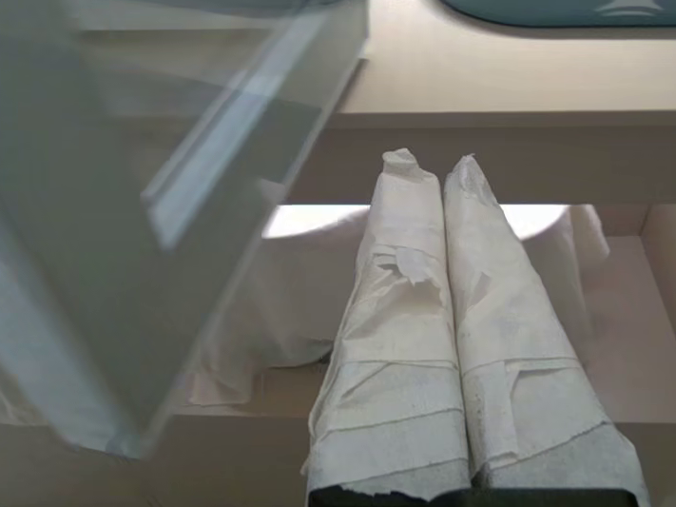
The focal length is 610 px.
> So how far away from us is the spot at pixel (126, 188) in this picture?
230 mm
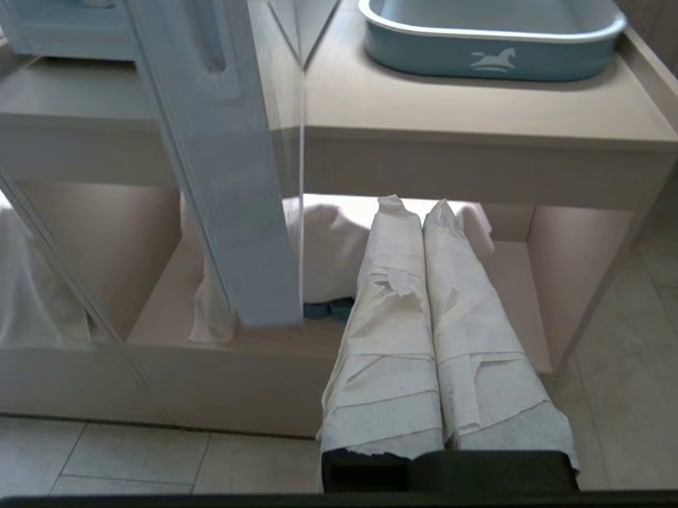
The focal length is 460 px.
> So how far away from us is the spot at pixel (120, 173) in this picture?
618 mm
